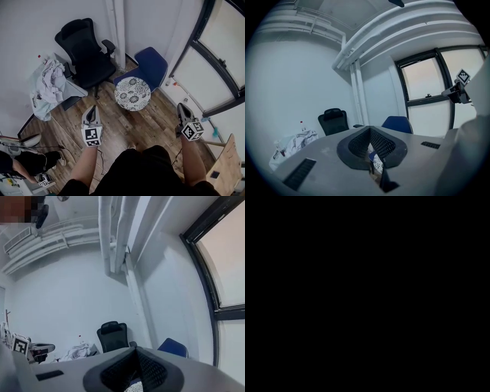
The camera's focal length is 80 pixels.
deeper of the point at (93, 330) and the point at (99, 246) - the point at (99, 246)
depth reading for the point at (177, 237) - 0.7 m
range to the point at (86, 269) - 1.7 m
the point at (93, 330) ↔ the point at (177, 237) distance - 1.8 m
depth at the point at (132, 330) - 1.4 m
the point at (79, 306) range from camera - 1.4 m
